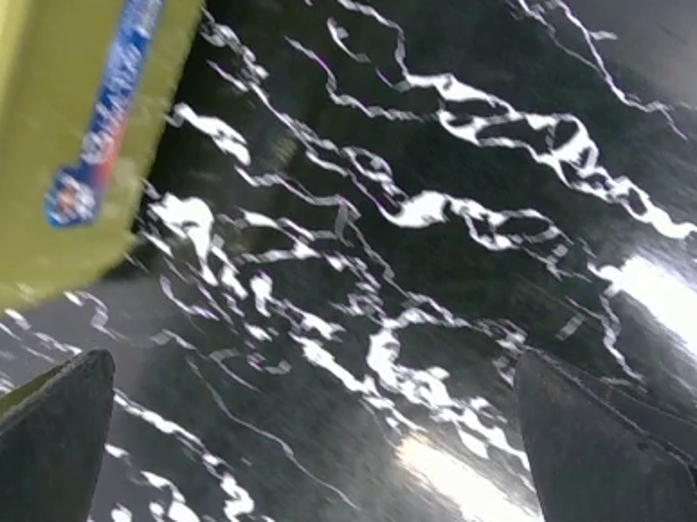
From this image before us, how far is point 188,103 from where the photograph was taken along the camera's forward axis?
15.97 inches

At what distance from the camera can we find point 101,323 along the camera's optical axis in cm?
44.1

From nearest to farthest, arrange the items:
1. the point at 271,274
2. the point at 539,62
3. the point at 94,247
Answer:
1. the point at 539,62
2. the point at 94,247
3. the point at 271,274

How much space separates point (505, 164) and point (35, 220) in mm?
225

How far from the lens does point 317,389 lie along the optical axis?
1.314 ft

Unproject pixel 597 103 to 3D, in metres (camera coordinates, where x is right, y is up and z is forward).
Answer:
(0.118, 0.075, 0.340)

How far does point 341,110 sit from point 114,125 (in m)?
0.118

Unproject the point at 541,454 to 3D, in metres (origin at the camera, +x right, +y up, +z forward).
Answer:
(0.037, -0.037, 0.137)

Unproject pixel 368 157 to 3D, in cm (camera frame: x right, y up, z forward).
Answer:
(1.0, 5.5, 37.7)

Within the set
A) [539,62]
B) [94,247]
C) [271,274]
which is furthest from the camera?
[271,274]

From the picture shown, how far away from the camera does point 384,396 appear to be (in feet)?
1.275

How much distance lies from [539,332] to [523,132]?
0.329 feet

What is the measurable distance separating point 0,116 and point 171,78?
130mm

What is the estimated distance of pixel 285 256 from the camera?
397mm

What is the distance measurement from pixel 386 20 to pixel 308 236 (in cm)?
12.1

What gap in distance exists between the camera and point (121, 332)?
17.21 inches

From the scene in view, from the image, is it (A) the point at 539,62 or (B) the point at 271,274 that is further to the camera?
(B) the point at 271,274

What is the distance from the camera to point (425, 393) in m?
0.381

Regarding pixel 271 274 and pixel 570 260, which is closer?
pixel 570 260

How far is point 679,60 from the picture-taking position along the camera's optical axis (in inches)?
12.91

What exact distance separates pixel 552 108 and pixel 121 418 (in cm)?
31.5

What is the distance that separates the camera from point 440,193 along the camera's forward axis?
36.8cm
